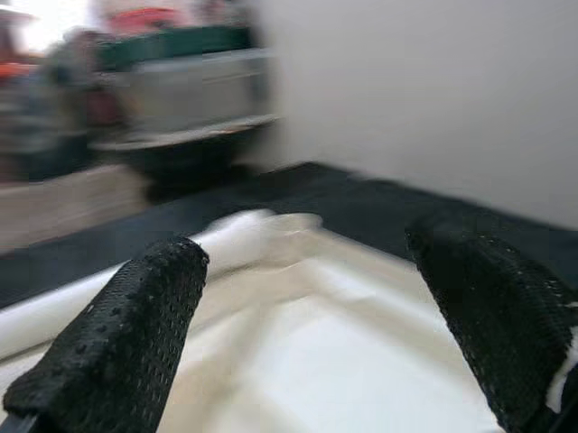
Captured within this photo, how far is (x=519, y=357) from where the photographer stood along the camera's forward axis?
0.210 ft

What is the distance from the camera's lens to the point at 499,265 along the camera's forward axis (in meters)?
0.070

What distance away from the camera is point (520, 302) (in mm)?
64

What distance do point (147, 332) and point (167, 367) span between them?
0.043ft

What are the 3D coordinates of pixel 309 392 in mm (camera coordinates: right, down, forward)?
(9, 114, 235)

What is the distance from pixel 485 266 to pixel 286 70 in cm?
78.4

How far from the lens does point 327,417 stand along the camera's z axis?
21.8 cm

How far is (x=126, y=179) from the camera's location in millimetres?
1036

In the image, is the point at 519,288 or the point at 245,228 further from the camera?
the point at 245,228

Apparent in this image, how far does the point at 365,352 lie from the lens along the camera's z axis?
0.860 ft

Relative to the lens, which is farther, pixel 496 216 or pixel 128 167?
pixel 128 167

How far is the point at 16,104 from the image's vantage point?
0.890 m

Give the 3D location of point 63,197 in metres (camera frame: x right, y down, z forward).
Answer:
(-0.612, -0.047, 0.967)

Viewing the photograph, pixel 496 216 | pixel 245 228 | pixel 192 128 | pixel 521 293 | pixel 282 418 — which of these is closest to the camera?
pixel 521 293

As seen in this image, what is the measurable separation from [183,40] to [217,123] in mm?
182

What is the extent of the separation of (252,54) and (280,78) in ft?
0.261

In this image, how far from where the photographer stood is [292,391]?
237 millimetres

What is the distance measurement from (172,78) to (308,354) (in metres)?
0.695

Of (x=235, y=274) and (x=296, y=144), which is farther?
(x=296, y=144)

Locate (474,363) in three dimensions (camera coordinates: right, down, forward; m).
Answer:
(0.038, 0.031, 0.077)

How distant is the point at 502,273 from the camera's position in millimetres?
68

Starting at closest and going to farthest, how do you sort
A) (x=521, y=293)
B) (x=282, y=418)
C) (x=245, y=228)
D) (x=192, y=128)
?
1. (x=521, y=293)
2. (x=282, y=418)
3. (x=245, y=228)
4. (x=192, y=128)

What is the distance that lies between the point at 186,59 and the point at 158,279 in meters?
0.810
